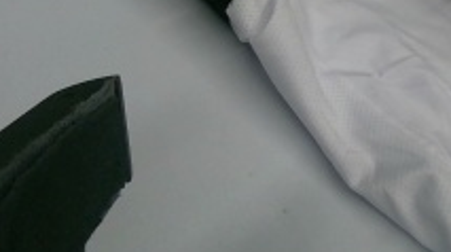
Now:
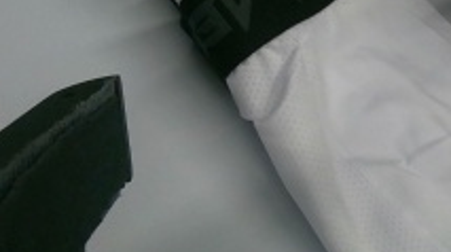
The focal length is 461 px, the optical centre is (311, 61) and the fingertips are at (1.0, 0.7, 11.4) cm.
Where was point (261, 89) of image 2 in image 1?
[253, 14]
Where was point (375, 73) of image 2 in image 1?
[353, 13]
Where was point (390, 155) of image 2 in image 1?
[365, 69]
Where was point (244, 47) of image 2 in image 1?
out of view
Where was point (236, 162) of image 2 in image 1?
[236, 80]
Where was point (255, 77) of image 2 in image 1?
[247, 5]
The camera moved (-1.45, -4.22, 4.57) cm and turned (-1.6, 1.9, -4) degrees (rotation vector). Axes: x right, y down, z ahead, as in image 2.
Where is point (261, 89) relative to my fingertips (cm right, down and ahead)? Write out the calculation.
Same point in image 1: (253, 14)
Lens distortion: small
Without the rotation = (253, 14) rotated by (1.6, -1.9, 4) degrees = (241, -4)
Disparity in y = -4 - 89 = -93 px
Pixels from centre = -4 - 61 = -65 px
Depth = (focal length × move down - pixels from centre × move ahead) / disparity = (461 × (-4.22) - (-65) × 4.57) / (-93) = (-1945.42 - (-297.05)) / (-93) = -1648.37 / (-93) = 17.7 cm
Right of the camera = (x - centre x) × depth / focal length = (261 - 311) × 17.7 / 461 = -1.9 cm
Down from the camera = (y - centre y) × depth / focal length = (89 - 61) × 17.7 / 461 = 1.1 cm
Offset = (right, down, depth) - fingertips = (-1.9, 1.1, 17.7) - (1.0, 0.7, 11.4) = (-2.9, 0.4, 6.3) cm
Between the fingers? no
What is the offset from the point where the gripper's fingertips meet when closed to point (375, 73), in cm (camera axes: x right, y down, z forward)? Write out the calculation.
Same point in image 1: (353, 13)
Lens distortion: small
Without the rotation = (353, 13) rotated by (1.6, -1.9, 4) degrees = (341, 3)
Disparity in y = 3 - 73 = -70 px
Pixels from centre = 3 - 61 = -58 px
Depth = (focal length × move down - pixels from centre × move ahead) / disparity = (461 × (-4.22) - (-58) × 4.57) / (-70) = (-1945.42 - (-265.06)) / (-70) = -1680.36 / (-70) = 24.0 cm
Right of the camera = (x - centre x) × depth / focal length = (375 - 311) × 24.0 / 461 = 3.3 cm
Down from the camera = (y - centre y) × depth / focal length = (73 - 61) × 24.0 / 461 = 0.6 cm
Offset = (right, down, depth) - fingertips = (3.3, 0.6, 24.0) - (1.0, 0.7, 11.4) = (2.3, -0.1, 12.6) cm
Between the fingers? no
